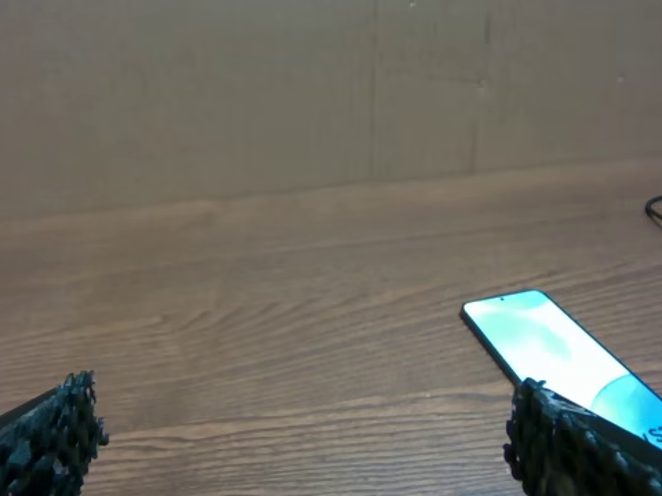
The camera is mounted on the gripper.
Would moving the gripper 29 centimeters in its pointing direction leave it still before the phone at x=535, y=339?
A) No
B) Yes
A)
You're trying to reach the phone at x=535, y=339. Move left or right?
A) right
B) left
A)
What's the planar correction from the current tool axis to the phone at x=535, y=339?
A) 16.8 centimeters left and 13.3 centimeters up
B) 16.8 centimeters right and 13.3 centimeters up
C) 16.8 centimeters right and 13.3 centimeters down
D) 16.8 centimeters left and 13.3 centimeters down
C)
